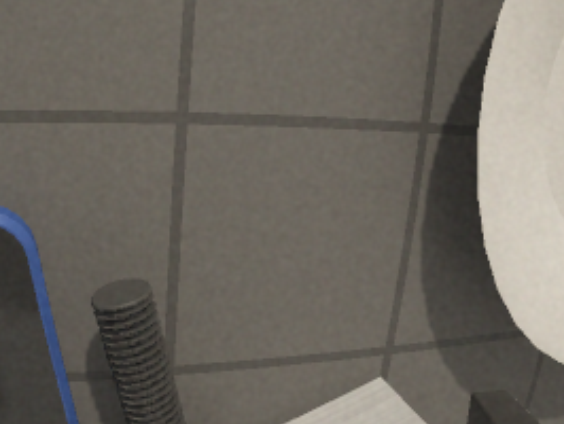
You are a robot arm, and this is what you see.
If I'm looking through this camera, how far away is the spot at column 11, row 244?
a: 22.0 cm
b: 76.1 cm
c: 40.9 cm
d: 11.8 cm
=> d
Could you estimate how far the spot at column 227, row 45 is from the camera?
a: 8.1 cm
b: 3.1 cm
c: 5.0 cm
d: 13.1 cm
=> d
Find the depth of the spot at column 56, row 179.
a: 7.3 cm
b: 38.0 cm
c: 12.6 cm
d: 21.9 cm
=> c
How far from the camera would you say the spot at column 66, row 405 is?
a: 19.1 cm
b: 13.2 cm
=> b
